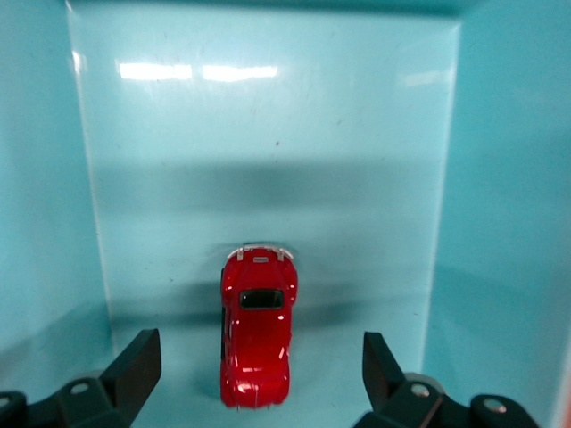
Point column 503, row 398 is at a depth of 3.9 inches.
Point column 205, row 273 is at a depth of 8.6 inches.
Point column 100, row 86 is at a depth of 7.2 inches.
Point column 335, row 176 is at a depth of 8.5 inches.
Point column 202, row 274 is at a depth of 8.6 inches.
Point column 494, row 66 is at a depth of 7.1 inches.
